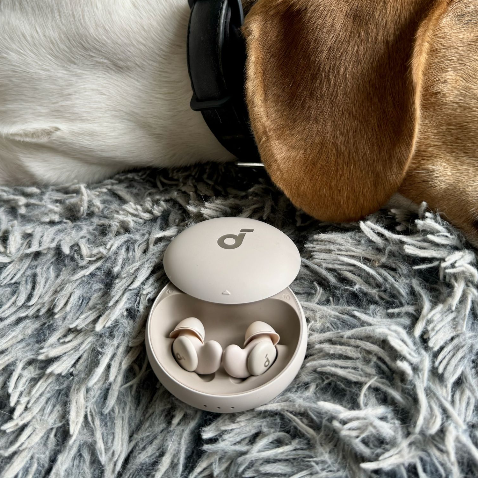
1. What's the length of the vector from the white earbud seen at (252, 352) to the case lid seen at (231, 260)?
4.4cm
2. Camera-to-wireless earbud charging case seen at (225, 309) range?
25.6cm
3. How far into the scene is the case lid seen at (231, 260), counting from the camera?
25.9cm
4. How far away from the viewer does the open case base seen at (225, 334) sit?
25.4cm
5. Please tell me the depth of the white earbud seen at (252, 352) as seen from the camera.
23.3cm
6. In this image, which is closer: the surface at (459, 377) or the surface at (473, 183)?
the surface at (459, 377)
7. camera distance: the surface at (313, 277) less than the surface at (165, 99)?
yes
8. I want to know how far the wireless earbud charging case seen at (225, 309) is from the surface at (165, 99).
14.3cm
